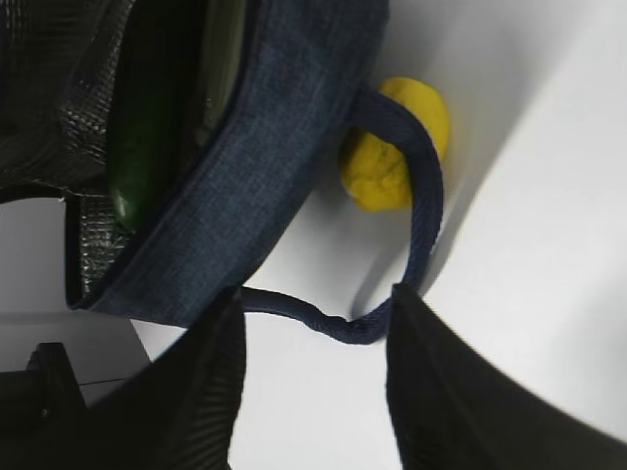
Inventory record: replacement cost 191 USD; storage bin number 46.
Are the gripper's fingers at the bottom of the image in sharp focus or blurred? Somewhat blurred.
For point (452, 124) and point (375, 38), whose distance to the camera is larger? point (452, 124)
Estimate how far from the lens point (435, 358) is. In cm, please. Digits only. 8.5
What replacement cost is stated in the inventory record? 191 USD.
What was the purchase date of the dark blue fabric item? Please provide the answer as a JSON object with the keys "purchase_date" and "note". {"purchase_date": null, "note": "The purchase date cannot be determined from the photo."}
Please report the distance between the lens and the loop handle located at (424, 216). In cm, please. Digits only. 24.0
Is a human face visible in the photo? No.
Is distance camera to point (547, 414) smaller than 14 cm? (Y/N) Y
